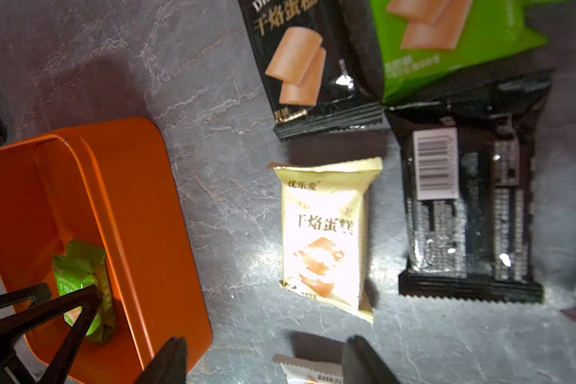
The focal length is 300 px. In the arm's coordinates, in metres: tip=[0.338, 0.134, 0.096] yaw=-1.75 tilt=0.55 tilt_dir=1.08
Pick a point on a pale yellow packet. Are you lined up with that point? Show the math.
Pale yellow packet: at (326, 237)
Where the gripper would land: (334, 253)
Gap right in the picture ≈ -0.005 m
Gap up in the picture ≈ 0.007 m
Picture right, in the arm's axes = (cos(yaw), sin(yaw)) = (cos(-1.75), sin(-1.75)) = (-0.178, -0.984)
Picture up, in the arm's axes = (-sin(yaw), cos(yaw)) = (0.984, -0.178)
Move = gap right × picture right + gap up × picture up = -0.005 × (-0.178, -0.984) + 0.007 × (0.984, -0.178) = (0.008, 0.004) m
New position = tip + move = (0.338, 0.134) + (0.008, 0.004) = (0.346, 0.138) m
Distance to move = √(0.008² + 0.004²) = 0.009 m
Lined up (within 0.02 m)? 0.009 < 0.02, so yes
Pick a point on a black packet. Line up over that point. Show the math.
Black packet: at (306, 45)
Where the gripper would land: (334, 253)
Gap right in the picture ≈ -0.019 m
Gap up in the picture ≈ 0.091 m
Picture right, in the arm's axes = (cos(yaw), sin(yaw)) = (cos(-1.75), sin(-1.75)) = (-0.178, -0.984)
Picture up, in the arm's axes = (-sin(yaw), cos(yaw)) = (0.984, -0.178)
Move = gap right × picture right + gap up × picture up = -0.019 × (-0.178, -0.984) + 0.091 × (0.984, -0.178) = (0.093, 0.002) m
New position = tip + move = (0.338, 0.134) + (0.093, 0.002) = (0.431, 0.136) m
Distance to move = √(0.093² + 0.002²) = 0.093 m
Lined up already (within 0.02 m)? 0.093 ≥ 0.02, so no
